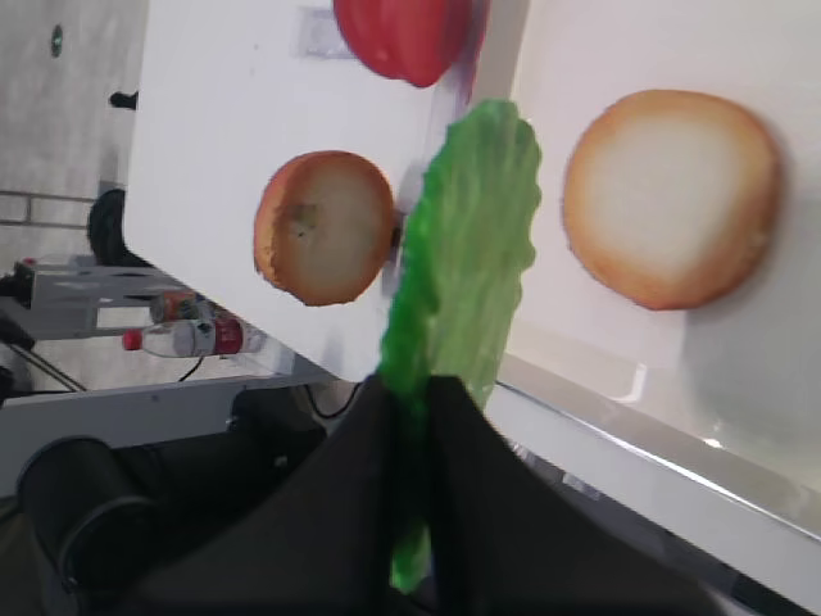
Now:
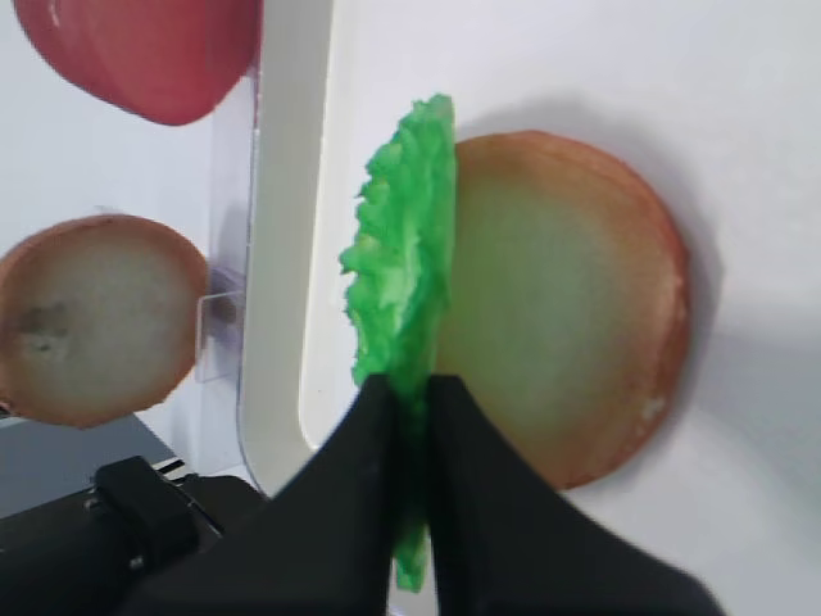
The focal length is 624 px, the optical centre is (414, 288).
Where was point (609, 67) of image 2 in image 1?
[732, 52]
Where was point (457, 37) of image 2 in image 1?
[625, 39]
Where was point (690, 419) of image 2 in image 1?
[778, 253]
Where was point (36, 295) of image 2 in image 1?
[303, 196]
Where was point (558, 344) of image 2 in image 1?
[701, 204]
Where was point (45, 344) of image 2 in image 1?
[302, 232]
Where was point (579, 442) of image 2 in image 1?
[711, 264]
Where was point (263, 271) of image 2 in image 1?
hidden
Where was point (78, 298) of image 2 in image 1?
[324, 204]
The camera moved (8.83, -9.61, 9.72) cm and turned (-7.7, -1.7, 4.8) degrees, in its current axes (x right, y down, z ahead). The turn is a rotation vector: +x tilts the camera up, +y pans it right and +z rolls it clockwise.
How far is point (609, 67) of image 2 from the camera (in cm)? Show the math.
In image 1: (732, 52)
Lens distortion: small
With the camera's turn undone = (732, 52) rotated by (7.7, 1.7, -4.8) degrees = (752, -84)
Shift in y = -84 - 67 = -151 px
Pixels from centre = -84 - 288 = -372 px
Depth = (focal length * move down - pixels from centre * move ahead) / shift = (624 * (-9.61) - (-372) * 9.72) / (-151) = (-5996.64 - (-3615.84)) / (-151) = -2380.8 / (-151) = 15.8 cm
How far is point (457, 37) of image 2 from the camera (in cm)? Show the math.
In image 1: (625, 39)
Lens distortion: small
With the camera's turn undone = (625, 39) rotated by (7.7, 1.7, -4.8) degrees = (634, -87)
Shift in x = 634 - 457 = 177 px
Pixels from centre = 634 - 414 = 220 px
Depth = (focal length * move right - pixels from centre * move ahead) / shift = (624 * 8.83 - 220 * 9.72) / 177 = (5509.92 - 2138.4) / 177 = 3371.52 / 177 = 19.0 cm
